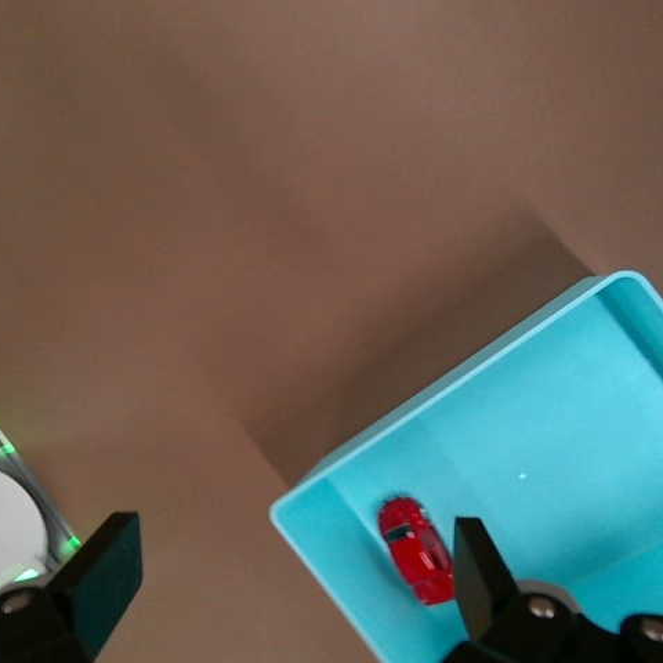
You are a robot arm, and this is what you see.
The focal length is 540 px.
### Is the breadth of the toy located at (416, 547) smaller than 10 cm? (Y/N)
Y

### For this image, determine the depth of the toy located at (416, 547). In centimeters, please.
46.4 cm

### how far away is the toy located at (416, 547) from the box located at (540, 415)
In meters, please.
0.157 m

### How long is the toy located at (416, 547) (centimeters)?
9.8 cm

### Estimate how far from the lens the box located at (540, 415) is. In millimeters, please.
455 mm

